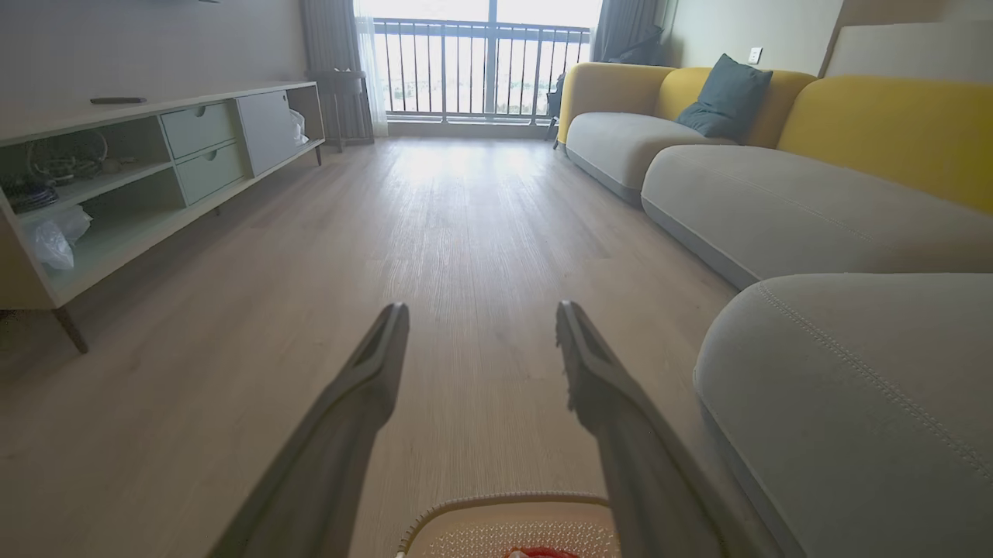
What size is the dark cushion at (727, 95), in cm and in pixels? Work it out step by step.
Physical size ≈ 37.7 cm
Opposite edges: (707, 136), (743, 64)
Size in pixels = √((743 - 707)² + (136 - 64)²) = 80 px
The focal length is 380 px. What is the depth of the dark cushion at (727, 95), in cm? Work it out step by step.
Distance = focal length · physical size / size in pixels = 380 · 37.7 / 80 = 179.1 cm
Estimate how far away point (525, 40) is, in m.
3.17
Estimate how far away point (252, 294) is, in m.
1.09
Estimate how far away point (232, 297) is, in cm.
107.7
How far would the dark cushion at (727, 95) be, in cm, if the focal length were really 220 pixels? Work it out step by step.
Distance = focal length · physical size / size in pixels = 220 · 37.7 / 80 = 103.7 cm
